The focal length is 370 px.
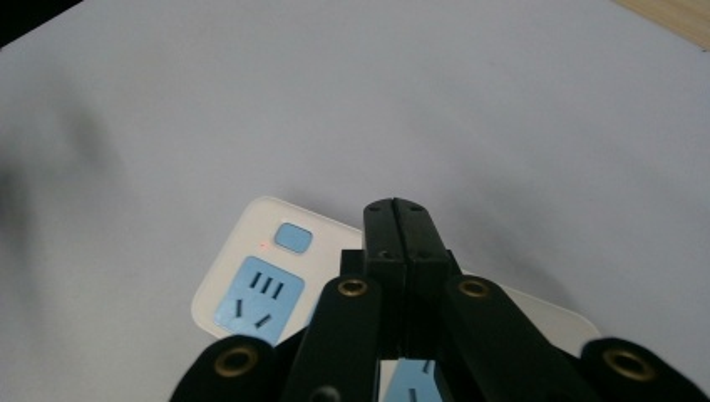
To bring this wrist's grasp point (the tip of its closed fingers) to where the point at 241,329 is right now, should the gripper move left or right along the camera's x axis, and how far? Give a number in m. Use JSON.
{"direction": "left", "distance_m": 0.059}

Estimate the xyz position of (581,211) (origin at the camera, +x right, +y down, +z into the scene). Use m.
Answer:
(0.114, 0.006, 0.181)

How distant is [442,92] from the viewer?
227mm

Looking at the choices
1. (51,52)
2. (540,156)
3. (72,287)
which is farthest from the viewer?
(51,52)

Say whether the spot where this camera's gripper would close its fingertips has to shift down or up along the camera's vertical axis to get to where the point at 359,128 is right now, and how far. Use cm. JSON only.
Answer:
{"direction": "up", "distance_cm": 5.2}

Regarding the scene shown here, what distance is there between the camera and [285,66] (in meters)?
0.265

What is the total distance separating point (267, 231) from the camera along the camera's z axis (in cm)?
17.9

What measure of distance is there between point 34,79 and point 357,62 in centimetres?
29.8

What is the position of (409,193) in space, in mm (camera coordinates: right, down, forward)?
(31, -4, 204)

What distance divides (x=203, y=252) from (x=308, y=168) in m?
0.080

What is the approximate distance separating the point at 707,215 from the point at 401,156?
0.148m

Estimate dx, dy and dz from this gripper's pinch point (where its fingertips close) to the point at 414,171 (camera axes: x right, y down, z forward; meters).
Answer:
(0.026, -0.023, 0.097)

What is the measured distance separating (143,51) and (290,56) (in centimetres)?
14.1

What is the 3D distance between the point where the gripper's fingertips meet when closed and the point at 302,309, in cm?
7.0

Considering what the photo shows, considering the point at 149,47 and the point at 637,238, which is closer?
the point at 637,238

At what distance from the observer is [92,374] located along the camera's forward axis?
19.9 cm

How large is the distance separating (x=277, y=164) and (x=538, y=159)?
15.2cm

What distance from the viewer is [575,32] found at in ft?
0.736

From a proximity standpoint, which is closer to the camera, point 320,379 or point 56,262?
point 320,379

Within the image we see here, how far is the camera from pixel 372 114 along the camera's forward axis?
0.231 metres

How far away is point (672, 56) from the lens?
204 millimetres

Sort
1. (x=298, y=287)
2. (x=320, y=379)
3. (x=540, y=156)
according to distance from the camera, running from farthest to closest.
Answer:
(x=540, y=156)
(x=298, y=287)
(x=320, y=379)

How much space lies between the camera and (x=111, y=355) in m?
0.202

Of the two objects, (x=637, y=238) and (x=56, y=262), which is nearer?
(x=637, y=238)

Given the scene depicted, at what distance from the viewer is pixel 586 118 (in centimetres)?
20.0

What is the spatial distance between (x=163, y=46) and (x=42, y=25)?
0.527ft

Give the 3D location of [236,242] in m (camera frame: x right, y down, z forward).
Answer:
(-0.058, 0.020, 0.180)
